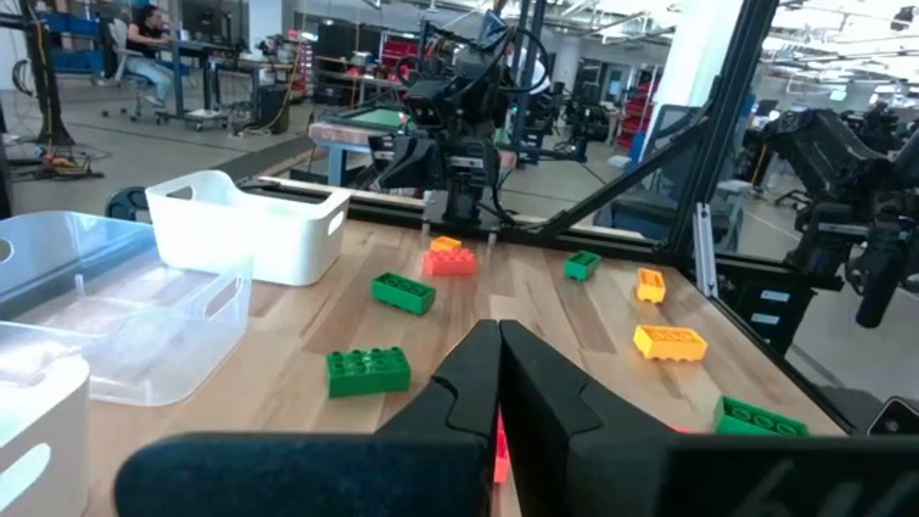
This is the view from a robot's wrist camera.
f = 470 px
Looking at the picture, what's the actual width of the green block at (365, 371)? Reply in plain English.
Around 3.3 cm, I'd say.
Judging from the image, how far is the green brick at (741, 418) from the orange block at (675, 343)? Reply in plain English.
Somewhere around 11.4 cm.
Distance of the green brick at (741, 418) from the lens? Reply in plain English.
That's 36.5 cm.
